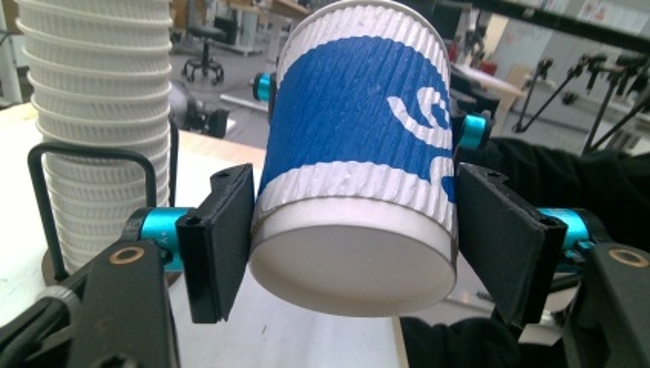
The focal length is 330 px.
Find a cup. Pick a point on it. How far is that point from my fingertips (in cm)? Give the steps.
Where the fingertips would meet: pixel (353, 205), depth ≈ 11.4 cm
Cup: pixel (361, 138), depth ≈ 8.5 cm
Forward = object depth − fingertip depth = 8.5 − 11.4 = -2.9 cm
Right of the fingertips ≈ 0.0 cm
Down from the fingertips ≈ -1.9 cm
Straight-line distance = √(forward² + right² + down²) = √((-2.9)² + 0.0² + (-1.9)²) = 3.5 cm
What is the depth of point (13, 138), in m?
0.42
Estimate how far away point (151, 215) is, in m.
0.08
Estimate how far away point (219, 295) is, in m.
0.08
